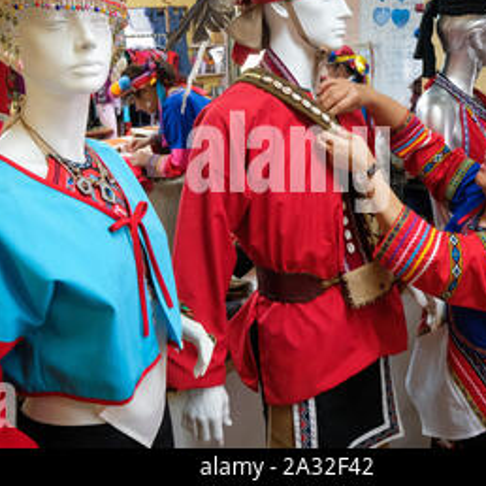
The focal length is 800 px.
please estimate depth for the mannequin in blue top at (49,251)
[a] 1.9 meters
[b] 1.1 meters
Answer: b
Find the depth of the beaded necklace at (78,168).
[a] 6.6 meters
[b] 2.2 meters
[c] 1.3 meters
[d] 3.8 meters
Answer: c
